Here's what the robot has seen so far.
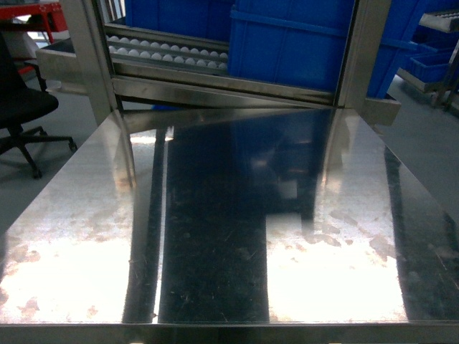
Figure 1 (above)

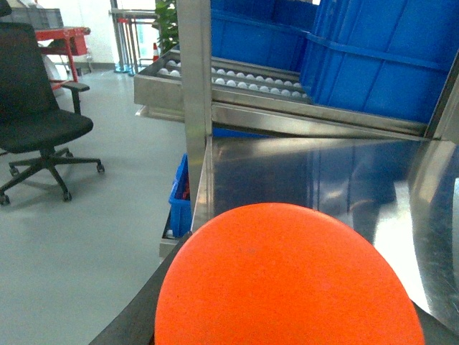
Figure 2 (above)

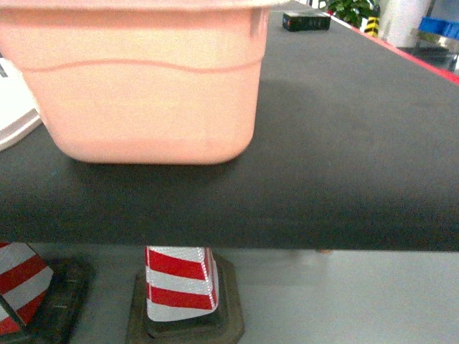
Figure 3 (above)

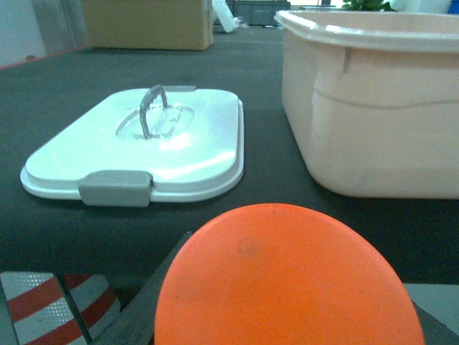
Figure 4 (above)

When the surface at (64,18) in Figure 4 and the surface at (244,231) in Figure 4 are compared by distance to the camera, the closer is the surface at (244,231) in Figure 4.
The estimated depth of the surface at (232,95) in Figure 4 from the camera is 514 millimeters.
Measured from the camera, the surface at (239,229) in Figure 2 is 72 millimeters away.
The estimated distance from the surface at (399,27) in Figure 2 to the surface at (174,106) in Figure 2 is 576 millimeters.
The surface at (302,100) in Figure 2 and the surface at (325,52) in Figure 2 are 168 millimeters apart.
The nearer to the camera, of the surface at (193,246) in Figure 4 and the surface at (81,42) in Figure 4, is the surface at (193,246) in Figure 4.
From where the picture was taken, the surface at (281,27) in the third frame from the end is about 1074 millimeters away.
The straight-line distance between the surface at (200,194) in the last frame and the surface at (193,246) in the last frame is 208 millimeters.
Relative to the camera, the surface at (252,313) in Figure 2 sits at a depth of 59 millimeters.
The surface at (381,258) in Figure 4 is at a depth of 72 millimeters.
